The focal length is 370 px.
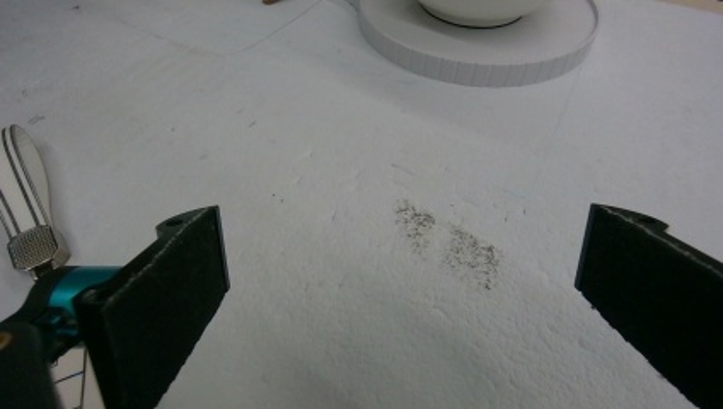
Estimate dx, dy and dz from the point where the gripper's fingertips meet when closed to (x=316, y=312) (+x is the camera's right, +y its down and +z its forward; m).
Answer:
(-0.026, 0.035, 0.028)

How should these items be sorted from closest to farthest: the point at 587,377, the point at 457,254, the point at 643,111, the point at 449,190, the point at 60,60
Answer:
the point at 587,377 → the point at 457,254 → the point at 449,190 → the point at 643,111 → the point at 60,60

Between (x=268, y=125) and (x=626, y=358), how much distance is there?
19.1cm

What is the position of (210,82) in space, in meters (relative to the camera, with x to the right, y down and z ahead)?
(-0.094, -0.076, 0.231)

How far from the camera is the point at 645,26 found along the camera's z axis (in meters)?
0.268

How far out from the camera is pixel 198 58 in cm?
24.8

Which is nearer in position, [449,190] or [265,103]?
[449,190]

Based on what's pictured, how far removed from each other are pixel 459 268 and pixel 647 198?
10.0cm

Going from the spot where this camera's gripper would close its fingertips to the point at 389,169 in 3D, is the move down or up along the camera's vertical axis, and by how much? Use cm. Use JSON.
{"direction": "up", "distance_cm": 2.4}

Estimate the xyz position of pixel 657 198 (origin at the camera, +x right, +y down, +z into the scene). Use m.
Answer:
(0.138, -0.003, 0.171)

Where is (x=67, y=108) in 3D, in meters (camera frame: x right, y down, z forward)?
(-0.174, -0.057, 0.218)

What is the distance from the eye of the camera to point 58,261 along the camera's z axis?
0.495 feet

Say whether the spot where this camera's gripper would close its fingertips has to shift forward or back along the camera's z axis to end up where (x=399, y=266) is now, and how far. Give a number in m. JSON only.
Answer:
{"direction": "forward", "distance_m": 0.039}

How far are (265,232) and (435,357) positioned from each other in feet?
0.283

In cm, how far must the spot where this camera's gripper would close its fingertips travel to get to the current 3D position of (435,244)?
5.2

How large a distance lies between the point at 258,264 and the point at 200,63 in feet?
0.533

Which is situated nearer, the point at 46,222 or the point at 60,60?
the point at 46,222

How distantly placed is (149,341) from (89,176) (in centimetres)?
16.1

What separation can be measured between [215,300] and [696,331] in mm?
97

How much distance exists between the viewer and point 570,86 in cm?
22.5

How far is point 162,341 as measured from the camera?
68 mm

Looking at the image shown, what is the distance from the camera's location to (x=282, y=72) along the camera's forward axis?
0.776 feet

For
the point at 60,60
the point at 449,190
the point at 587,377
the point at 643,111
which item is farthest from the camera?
the point at 60,60

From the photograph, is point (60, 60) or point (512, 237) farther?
point (60, 60)

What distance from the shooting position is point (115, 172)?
186 mm

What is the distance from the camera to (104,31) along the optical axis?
0.273 m

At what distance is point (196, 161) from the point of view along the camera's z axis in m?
0.190
